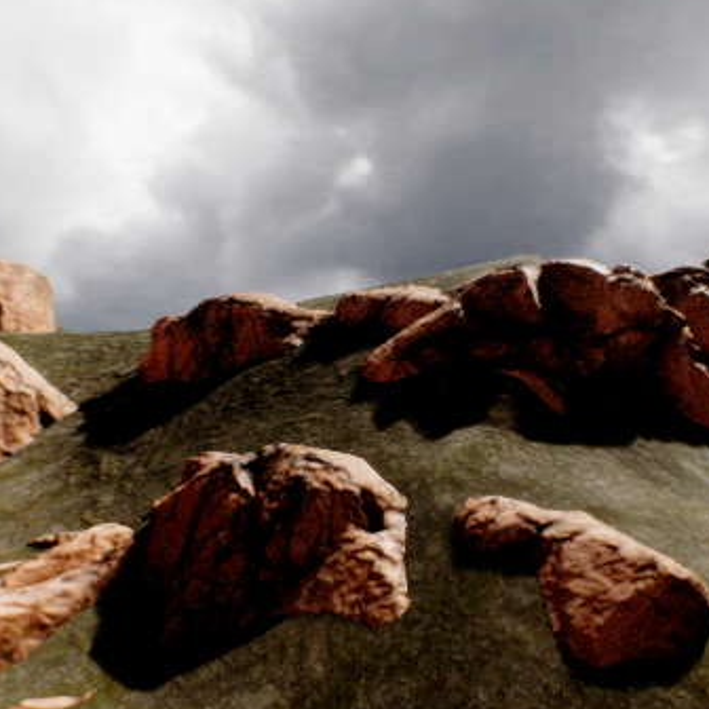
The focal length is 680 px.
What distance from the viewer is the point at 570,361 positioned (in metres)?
20.0

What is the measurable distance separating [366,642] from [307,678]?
1.16 metres

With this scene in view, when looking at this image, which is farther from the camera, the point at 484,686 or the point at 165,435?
the point at 165,435

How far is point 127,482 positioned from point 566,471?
12.9 meters

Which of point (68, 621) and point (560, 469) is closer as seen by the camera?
point (68, 621)

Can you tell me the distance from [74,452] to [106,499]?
13.7 ft

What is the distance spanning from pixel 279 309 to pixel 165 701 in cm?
1760

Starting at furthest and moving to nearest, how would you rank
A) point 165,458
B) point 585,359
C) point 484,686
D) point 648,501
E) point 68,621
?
point 165,458
point 585,359
point 648,501
point 68,621
point 484,686

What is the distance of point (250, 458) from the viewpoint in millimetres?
16226

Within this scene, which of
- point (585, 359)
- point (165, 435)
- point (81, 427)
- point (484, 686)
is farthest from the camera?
point (81, 427)

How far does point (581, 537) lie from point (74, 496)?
48.1ft

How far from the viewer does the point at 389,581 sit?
12.8 m

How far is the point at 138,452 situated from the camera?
22.5 m

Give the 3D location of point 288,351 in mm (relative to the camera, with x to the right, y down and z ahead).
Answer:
(-2426, -13, 25966)

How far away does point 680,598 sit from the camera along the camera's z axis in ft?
34.3

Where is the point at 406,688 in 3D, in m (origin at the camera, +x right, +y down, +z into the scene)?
(0.86, 5.43, 10.65)

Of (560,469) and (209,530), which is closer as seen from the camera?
(209,530)

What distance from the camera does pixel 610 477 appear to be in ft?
52.1

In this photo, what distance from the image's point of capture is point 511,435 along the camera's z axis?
57.0 feet

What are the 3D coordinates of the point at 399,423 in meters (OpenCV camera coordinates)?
(1.30, 1.94, 18.31)

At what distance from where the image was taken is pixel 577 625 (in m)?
10.7

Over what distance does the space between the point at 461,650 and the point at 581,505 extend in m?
4.91

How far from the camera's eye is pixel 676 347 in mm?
20710
